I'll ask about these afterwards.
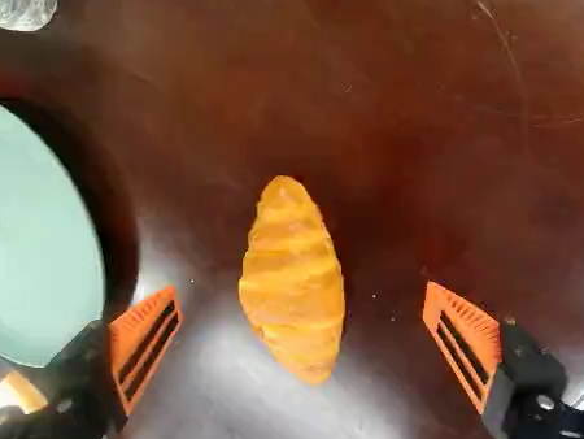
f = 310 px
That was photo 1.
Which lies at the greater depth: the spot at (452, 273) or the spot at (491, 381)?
the spot at (452, 273)
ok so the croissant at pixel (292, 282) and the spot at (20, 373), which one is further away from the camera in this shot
the spot at (20, 373)
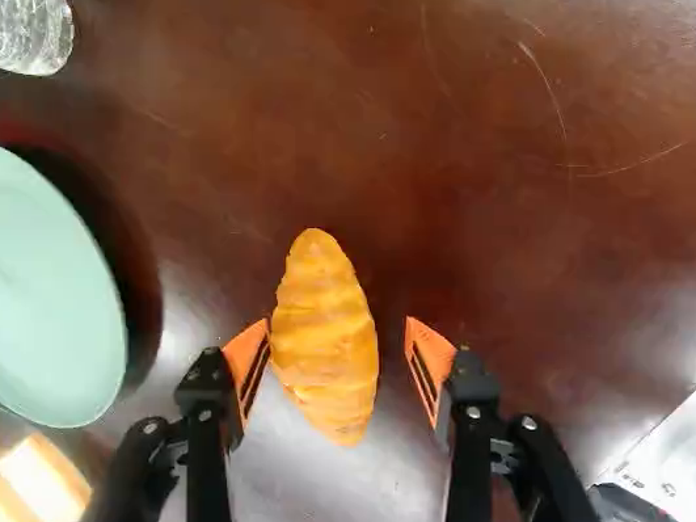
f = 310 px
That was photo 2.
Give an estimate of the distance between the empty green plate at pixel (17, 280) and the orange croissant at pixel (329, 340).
about 28.5 cm
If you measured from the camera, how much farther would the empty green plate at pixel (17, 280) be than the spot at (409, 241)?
about 6.7 cm
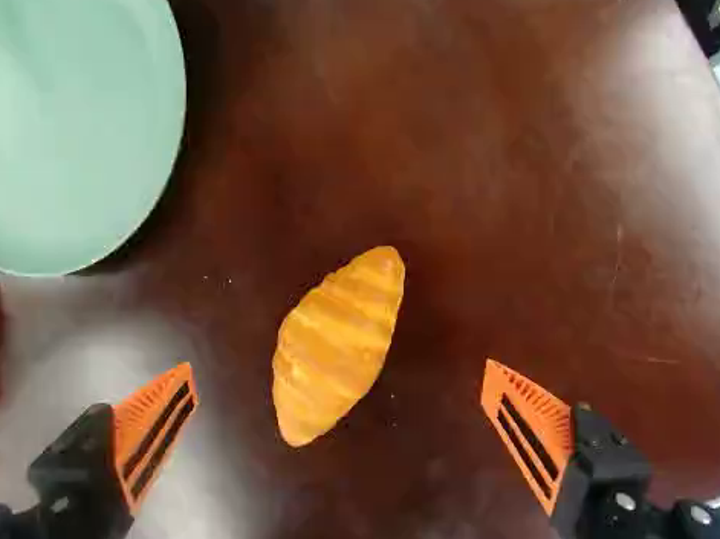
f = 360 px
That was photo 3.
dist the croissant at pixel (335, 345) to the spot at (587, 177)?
about 17.8 cm
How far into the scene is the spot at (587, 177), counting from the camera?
about 22.6 cm
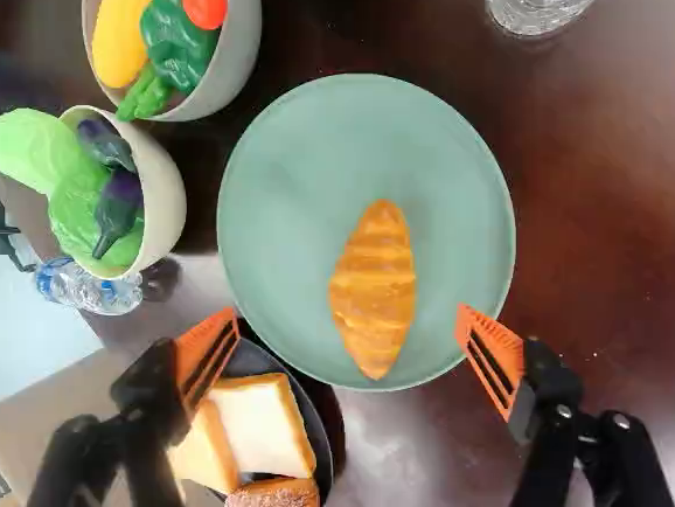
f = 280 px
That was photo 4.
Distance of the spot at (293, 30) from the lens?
about 22.7 cm
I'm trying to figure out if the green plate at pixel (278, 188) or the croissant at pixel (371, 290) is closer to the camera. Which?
the croissant
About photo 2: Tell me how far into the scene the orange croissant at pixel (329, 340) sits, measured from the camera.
about 16.5 cm
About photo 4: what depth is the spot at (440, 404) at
about 23.1 cm
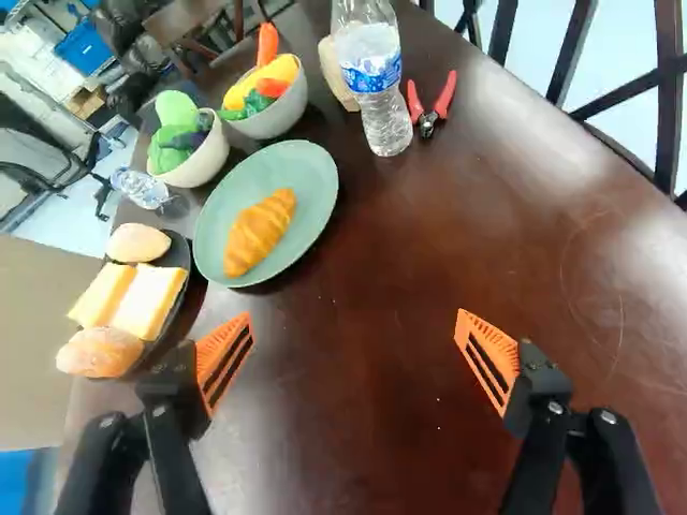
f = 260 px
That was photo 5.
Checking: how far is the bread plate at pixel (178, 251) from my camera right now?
about 42.0 cm
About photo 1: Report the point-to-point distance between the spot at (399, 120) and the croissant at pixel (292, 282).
about 10.9 cm
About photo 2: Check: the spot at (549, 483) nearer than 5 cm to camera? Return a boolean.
false
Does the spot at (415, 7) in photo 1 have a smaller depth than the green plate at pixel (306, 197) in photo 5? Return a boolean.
true
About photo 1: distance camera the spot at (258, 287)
about 18.0 cm
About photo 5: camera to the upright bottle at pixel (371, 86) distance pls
about 26.2 cm
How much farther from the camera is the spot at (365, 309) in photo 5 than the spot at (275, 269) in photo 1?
9.2 cm
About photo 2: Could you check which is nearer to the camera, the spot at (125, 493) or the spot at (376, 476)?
the spot at (125, 493)
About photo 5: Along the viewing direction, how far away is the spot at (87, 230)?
about 248.5 cm
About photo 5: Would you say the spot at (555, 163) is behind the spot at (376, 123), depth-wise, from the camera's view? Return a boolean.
false
